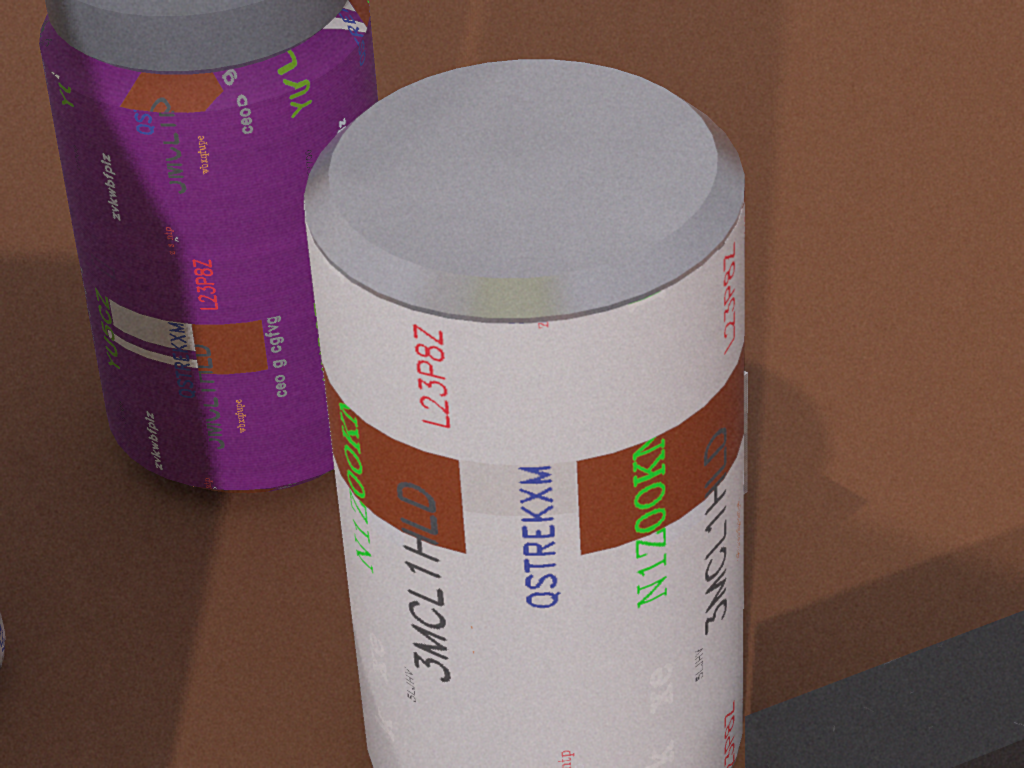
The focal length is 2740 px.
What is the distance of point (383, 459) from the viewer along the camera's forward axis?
413 mm

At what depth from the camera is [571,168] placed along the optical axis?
406 mm

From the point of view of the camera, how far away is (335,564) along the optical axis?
0.523 meters

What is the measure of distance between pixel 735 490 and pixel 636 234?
0.058m

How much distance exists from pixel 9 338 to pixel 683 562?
0.211 meters

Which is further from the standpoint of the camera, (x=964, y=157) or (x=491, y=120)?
(x=964, y=157)

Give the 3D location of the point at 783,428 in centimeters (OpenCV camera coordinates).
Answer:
(5.4, 0.9, 54.8)

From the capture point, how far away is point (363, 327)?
0.399 meters

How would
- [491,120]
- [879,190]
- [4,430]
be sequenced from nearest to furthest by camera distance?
[491,120], [4,430], [879,190]

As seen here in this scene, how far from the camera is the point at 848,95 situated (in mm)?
642

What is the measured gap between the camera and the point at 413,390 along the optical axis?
39.9 centimetres

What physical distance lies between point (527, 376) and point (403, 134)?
0.048 m

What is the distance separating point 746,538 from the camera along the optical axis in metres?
0.523

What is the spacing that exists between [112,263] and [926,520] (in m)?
0.161

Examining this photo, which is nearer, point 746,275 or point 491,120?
point 491,120

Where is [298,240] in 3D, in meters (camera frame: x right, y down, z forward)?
(-0.039, -0.026, 0.500)

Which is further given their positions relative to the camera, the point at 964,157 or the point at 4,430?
the point at 964,157

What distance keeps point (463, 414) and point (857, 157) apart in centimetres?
24.6

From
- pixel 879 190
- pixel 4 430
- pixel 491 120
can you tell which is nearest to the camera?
pixel 491 120

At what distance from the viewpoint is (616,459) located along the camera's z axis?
1.326 ft

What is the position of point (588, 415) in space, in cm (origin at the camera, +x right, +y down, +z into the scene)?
(1.1, 0.5, 39.7)

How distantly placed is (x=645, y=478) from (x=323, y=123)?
0.377ft

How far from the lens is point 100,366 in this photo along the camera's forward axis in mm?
536
